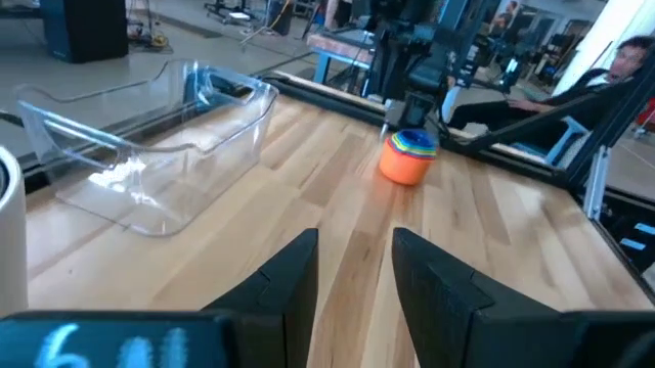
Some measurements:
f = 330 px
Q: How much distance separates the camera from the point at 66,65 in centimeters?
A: Approx. 279.5 cm
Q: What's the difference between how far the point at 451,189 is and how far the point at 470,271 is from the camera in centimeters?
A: Approx. 50.8 cm
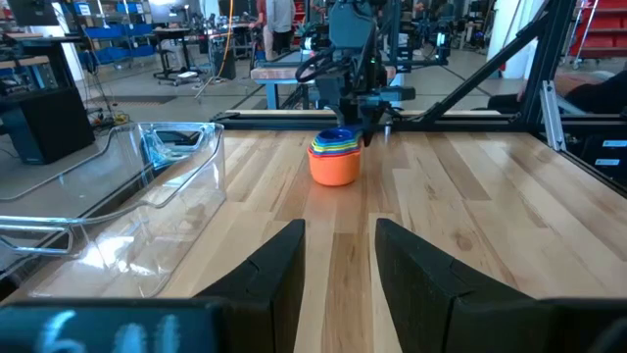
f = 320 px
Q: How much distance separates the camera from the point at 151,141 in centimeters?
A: Approx. 50.0 cm
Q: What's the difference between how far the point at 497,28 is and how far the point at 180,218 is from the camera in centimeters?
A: Approx. 412.0 cm
